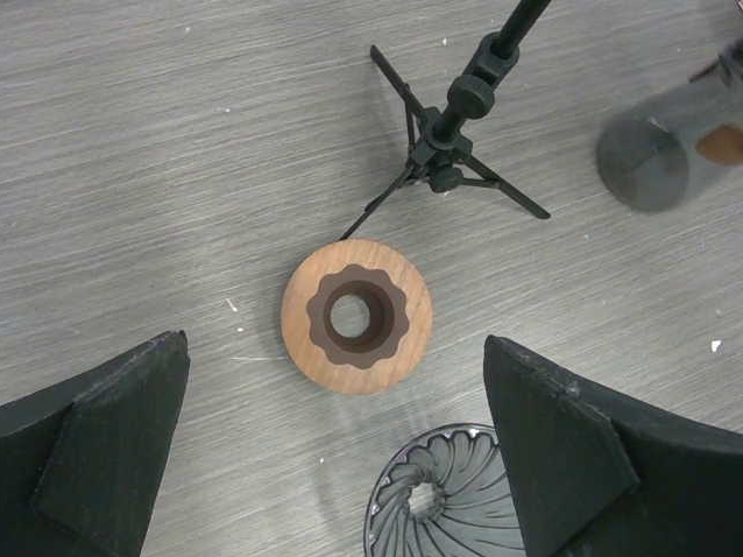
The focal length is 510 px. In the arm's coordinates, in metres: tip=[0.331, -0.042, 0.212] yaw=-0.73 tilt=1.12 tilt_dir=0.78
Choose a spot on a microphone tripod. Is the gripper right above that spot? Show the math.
Microphone tripod: pixel (439, 150)
Spot straight below the gripper: (300, 379)
Gap right in the picture ≈ 0.079 m
Gap up in the picture ≈ 0.134 m
Picture right, in the arm's axes = (cos(yaw), sin(yaw)) = (cos(-0.73), sin(-0.73)) = (0.745, -0.667)
Picture up, in the arm's axes = (-sin(yaw), cos(yaw)) = (0.667, 0.745)
Move = gap right × picture right + gap up × picture up = 0.079 × (0.745, -0.667) + 0.134 × (0.667, 0.745) = (0.148, 0.047) m
New position = tip + move = (0.331, -0.042) + (0.148, 0.047) = (0.479, 0.005) m
Length of the move = √(0.148² + 0.047²) = 0.155 m
Lined up (within 0.02 m)? 0.155 ≥ 0.02, so no
